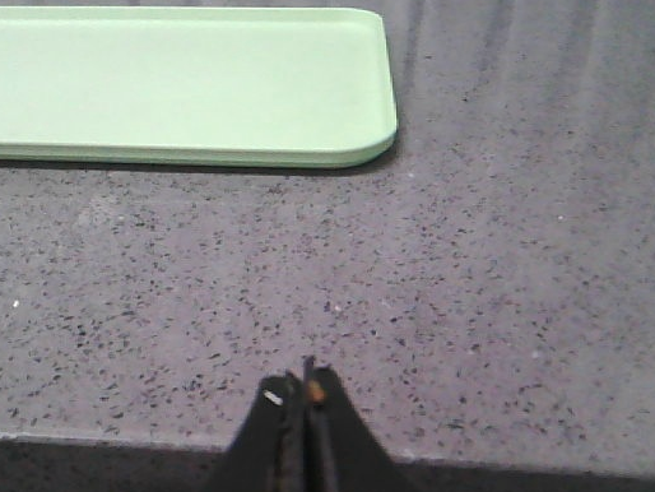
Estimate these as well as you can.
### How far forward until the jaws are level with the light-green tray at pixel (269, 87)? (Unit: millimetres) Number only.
307

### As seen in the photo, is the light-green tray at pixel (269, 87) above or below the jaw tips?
above

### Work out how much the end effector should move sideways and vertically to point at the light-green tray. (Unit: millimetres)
left 18, up 28

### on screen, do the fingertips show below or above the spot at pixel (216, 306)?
below

